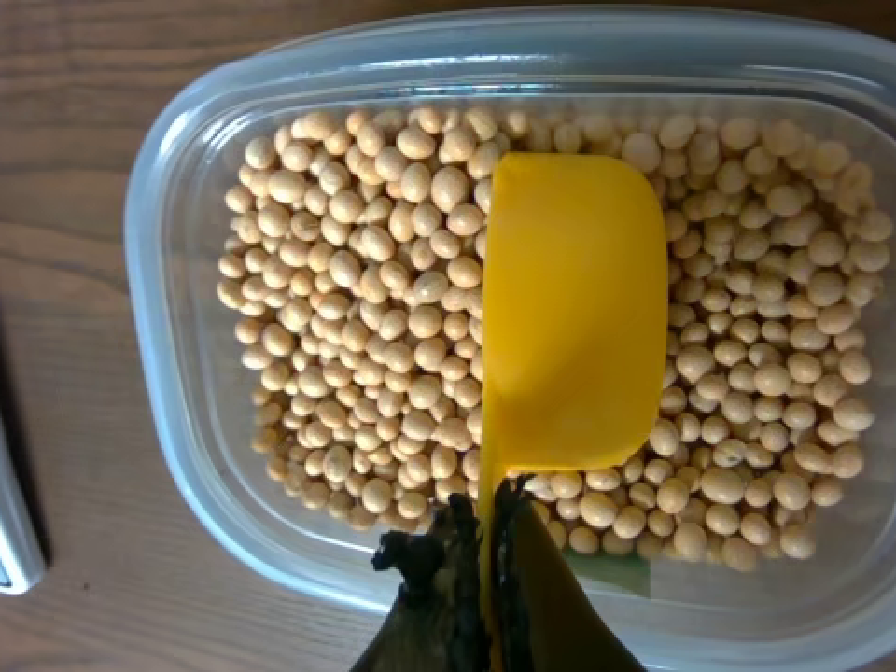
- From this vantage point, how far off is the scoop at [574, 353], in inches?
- Approximately 3.9in.
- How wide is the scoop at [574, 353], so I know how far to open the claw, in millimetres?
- Approximately 32mm.
